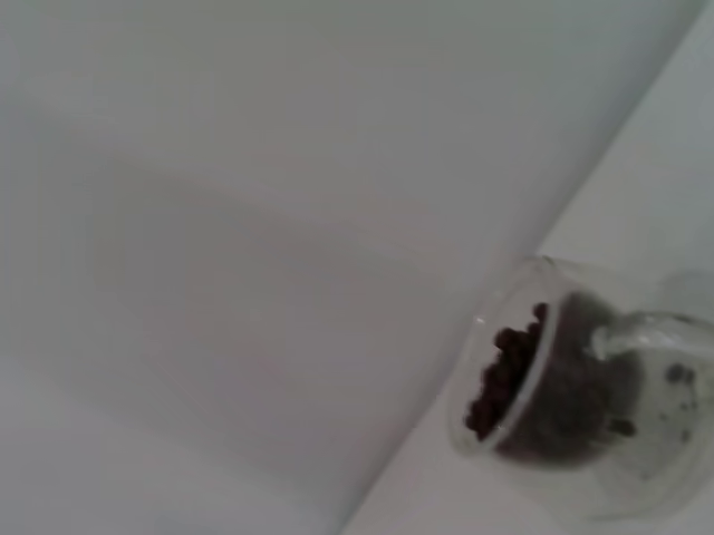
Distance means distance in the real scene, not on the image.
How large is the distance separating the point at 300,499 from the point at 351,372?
15.4 centimetres

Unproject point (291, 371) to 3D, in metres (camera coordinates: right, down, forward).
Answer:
(-0.062, 0.088, 0.579)

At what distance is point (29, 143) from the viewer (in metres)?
0.499

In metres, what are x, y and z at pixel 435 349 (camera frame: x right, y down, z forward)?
(0.059, 0.067, 0.563)

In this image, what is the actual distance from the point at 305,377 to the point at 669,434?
36.1 centimetres

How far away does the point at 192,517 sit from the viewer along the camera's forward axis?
25.85 inches

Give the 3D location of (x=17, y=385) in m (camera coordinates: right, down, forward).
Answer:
(-0.302, 0.101, 0.593)

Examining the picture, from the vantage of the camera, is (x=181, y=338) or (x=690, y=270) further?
(x=181, y=338)

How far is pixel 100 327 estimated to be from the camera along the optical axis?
56.6 centimetres

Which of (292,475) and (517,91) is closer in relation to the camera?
(517,91)

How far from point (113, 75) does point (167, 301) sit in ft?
0.592

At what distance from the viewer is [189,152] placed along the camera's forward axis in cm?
49.9

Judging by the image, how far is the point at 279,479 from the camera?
0.633m

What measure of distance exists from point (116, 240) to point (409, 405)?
279mm

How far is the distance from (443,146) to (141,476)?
16.31 inches

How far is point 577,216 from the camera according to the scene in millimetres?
455

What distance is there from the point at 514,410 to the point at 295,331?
343 mm

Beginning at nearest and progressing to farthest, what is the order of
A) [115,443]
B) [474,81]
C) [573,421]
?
[573,421] < [474,81] < [115,443]

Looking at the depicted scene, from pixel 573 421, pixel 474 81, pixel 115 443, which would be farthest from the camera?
pixel 115 443

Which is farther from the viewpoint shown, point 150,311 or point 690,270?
point 150,311

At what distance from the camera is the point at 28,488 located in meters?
0.646

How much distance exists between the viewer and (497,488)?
39.6 centimetres

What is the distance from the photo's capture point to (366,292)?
0.544 meters
